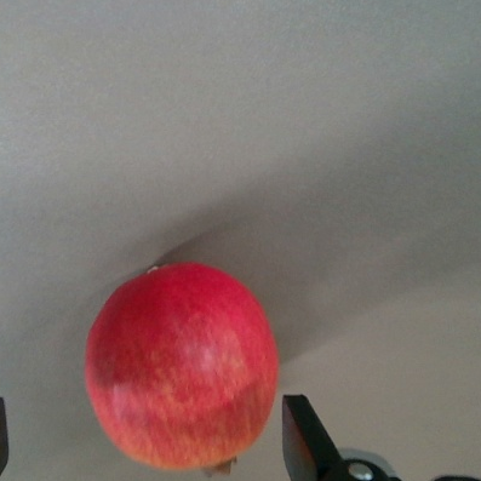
Question: Report the horizontal and vertical correction that brings the gripper in line with the red apple-like fruit. I need it in m.
Answer: right by 0.013 m, up by 0.019 m

Question: What's the z-distance of the red apple-like fruit from the camera (m)?
Answer: 0.158 m

